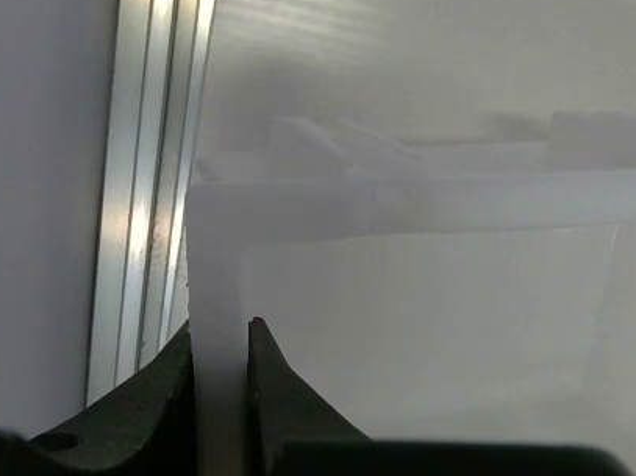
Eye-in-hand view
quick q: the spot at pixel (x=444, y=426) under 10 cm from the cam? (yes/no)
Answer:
no
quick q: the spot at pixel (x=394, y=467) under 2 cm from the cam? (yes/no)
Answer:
no
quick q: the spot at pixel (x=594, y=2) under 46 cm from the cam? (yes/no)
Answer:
yes
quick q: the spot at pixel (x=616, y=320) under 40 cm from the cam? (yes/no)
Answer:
yes
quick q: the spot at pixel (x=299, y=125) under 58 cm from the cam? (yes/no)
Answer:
yes
